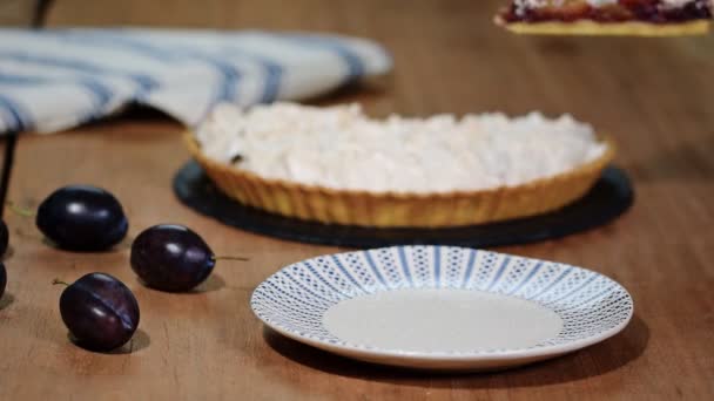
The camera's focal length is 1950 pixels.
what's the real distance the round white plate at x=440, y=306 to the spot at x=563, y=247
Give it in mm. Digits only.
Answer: 168
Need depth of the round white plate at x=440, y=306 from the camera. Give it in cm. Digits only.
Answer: 101.4
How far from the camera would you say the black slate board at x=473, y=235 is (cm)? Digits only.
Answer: 115.6
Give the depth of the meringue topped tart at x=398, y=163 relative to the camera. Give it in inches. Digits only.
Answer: 45.7
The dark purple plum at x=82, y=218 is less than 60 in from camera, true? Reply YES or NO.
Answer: YES.
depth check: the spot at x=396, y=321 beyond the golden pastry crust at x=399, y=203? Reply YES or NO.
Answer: NO.
